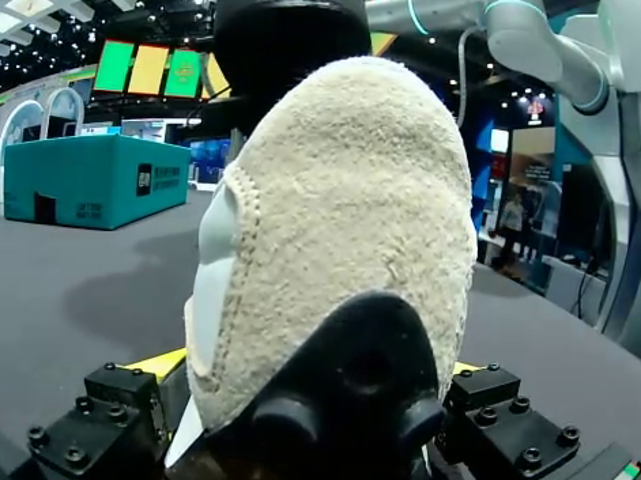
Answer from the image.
Input: What's the spatial distance between the surface at x=155, y=71 and the surface at x=112, y=76?
Output: 1038 mm
Input: Depth to the surface at x=540, y=139, please.
Output: 3694 mm
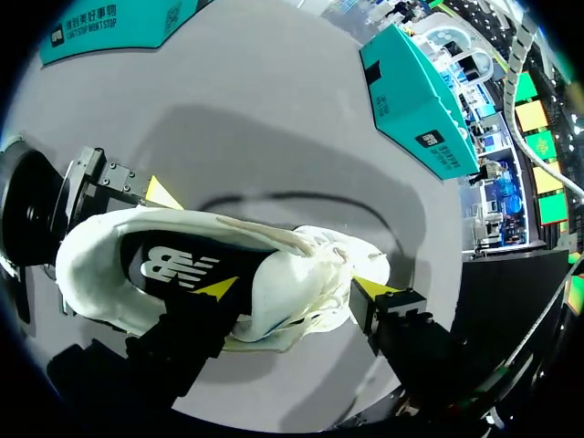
Input: What's the spatial distance between the surface at x=186, y=179 and the surface at x=334, y=180?
Output: 179 mm
Input: Depth to the surface at x=330, y=46, please.
Output: 314 mm
